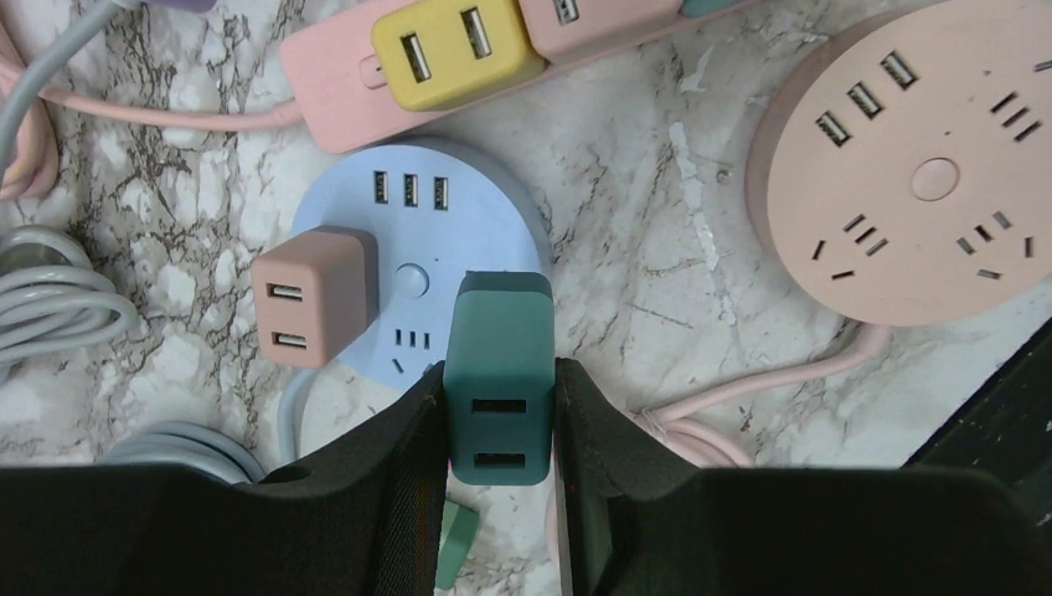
the teal cube plug seen at x=498, y=378 grip opening	1 inch.
the teal cube plug seen at x=498, y=378 length estimate	2 inches.
camera depth of the teal cube plug seen at x=498, y=378	5 inches.
